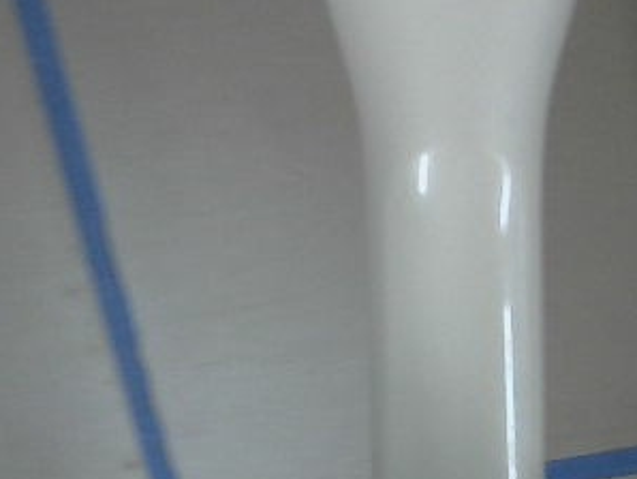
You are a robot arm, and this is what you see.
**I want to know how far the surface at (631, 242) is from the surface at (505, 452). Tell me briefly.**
It's about 184 mm.

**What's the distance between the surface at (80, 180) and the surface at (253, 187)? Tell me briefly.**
Roughly 54 mm.

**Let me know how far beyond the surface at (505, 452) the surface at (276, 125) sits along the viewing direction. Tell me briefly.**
My estimate is 172 mm.

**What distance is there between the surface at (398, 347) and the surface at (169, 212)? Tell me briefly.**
Looks like 191 mm.

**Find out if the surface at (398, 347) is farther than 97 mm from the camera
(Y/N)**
Y

